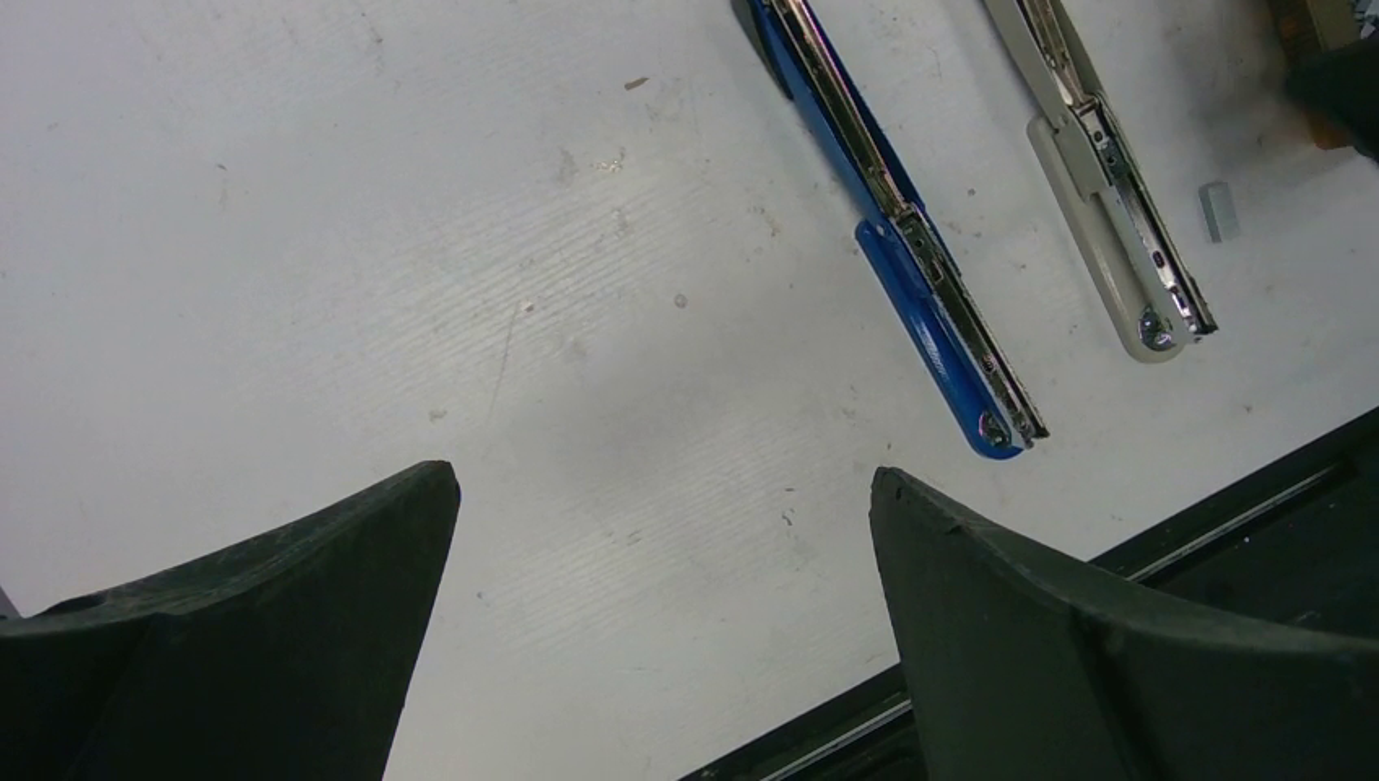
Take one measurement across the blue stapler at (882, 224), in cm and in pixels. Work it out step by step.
True size ~ 3.7 cm
Opposite edges: (856, 239), (920, 203)
Size in the image = sqrt((920 - 856)**2 + (239 - 203)**2) = 73 px
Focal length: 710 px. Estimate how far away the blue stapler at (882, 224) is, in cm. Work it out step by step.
Distance from the camera = focal length * true size / size in the image = 710 * 3.7 / 73 = 36.0 cm
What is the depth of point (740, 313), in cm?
36.9
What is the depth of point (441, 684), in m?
0.375
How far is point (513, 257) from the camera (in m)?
0.353
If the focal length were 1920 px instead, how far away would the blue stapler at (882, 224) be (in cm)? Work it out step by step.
Distance from the camera = focal length * true size / size in the image = 1920 * 3.7 / 73 = 97.3 cm
